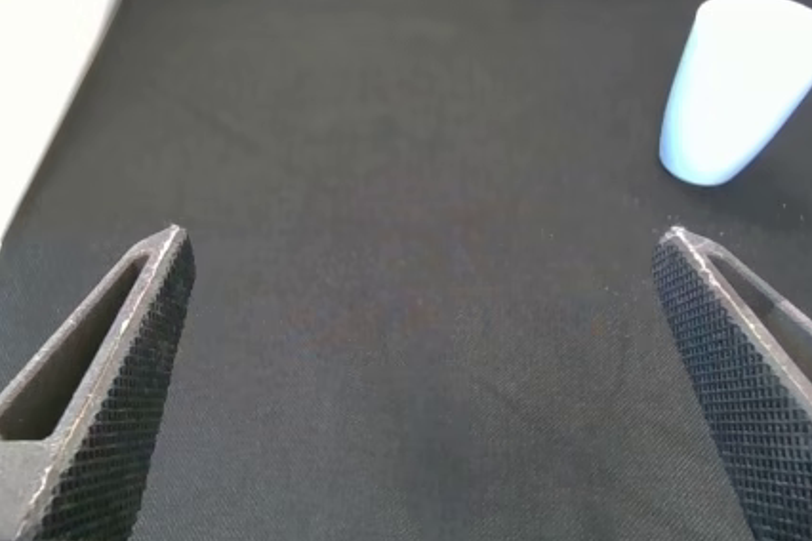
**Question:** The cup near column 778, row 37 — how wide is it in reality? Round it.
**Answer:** about 0.07 m

